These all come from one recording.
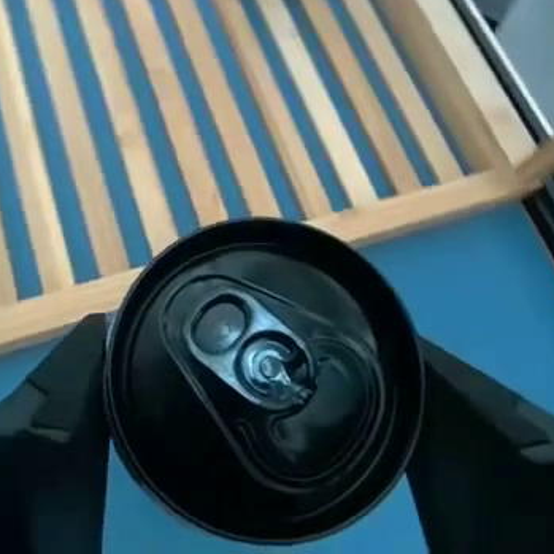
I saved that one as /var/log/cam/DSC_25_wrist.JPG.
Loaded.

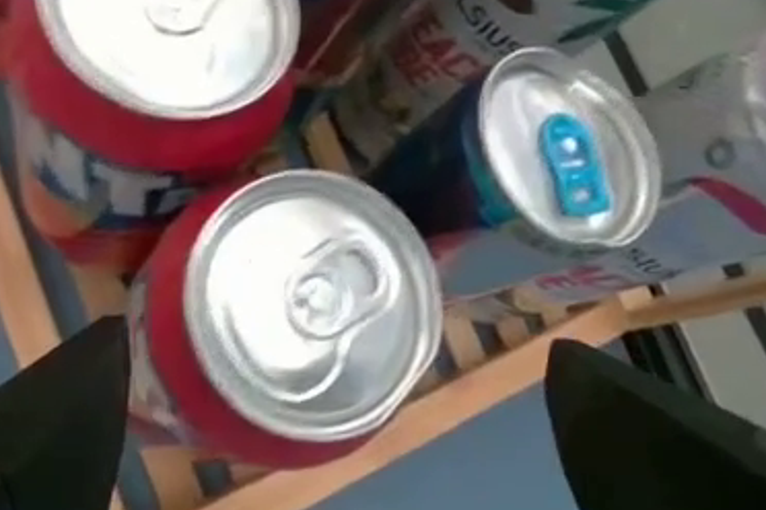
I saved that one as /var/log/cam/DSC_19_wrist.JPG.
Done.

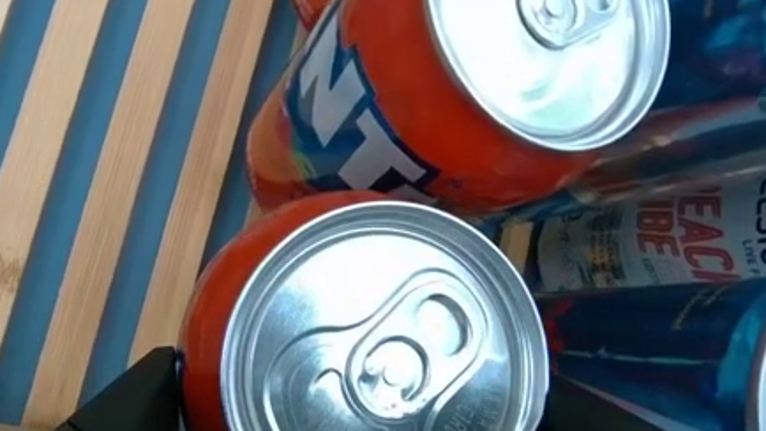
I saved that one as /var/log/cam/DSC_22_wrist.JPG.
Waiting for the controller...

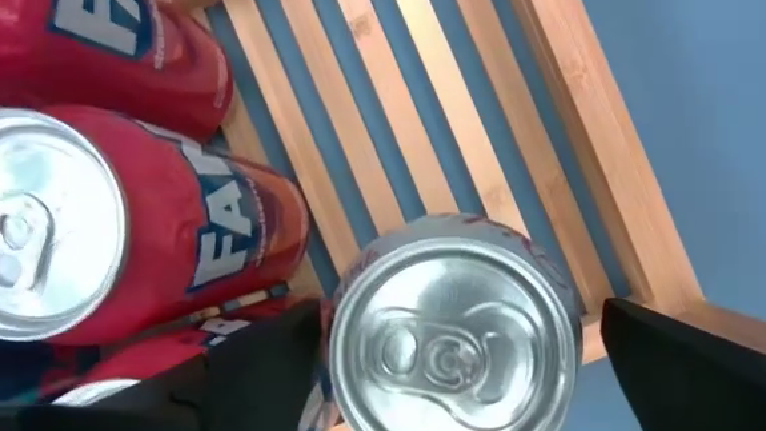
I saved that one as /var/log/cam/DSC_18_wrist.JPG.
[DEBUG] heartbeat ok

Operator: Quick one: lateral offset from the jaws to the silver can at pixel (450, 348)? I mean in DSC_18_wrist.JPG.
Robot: left 0.4 centimetres
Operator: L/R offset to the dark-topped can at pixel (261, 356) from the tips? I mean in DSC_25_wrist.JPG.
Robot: left 0.4 centimetres
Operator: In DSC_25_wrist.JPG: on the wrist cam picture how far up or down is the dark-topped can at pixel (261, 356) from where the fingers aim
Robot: up 0.9 centimetres
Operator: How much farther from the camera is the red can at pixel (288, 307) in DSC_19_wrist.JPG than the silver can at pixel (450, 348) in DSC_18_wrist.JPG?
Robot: 3.5 centimetres
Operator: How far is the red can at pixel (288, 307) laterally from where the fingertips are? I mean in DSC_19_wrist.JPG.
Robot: left 1.2 centimetres
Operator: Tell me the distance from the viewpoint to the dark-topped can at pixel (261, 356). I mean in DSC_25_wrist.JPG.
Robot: roughly 9.1 centimetres
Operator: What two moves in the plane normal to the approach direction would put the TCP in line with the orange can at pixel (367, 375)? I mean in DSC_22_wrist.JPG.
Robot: left 0.3 centimetres, then up 1.4 centimetres
